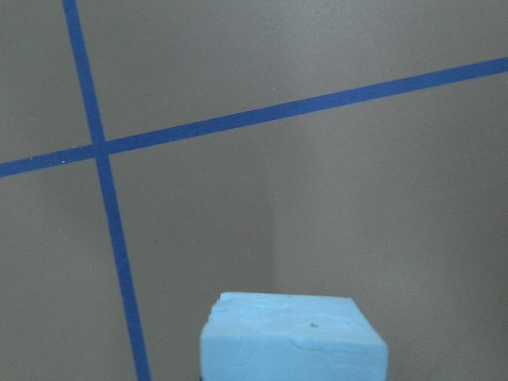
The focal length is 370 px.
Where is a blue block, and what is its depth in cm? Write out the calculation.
Location: (258, 336)
Edges: (201, 336), (379, 336)
Apparent span = 379 - 201 = 178 px
Real span ≈ 5.5 cm
Distance from the camera = focal length * real span / apparent span = 370 * 5.5 / 178 = 11.4 cm
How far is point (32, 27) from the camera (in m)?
0.271
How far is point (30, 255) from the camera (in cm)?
26.9
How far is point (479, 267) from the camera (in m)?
0.251
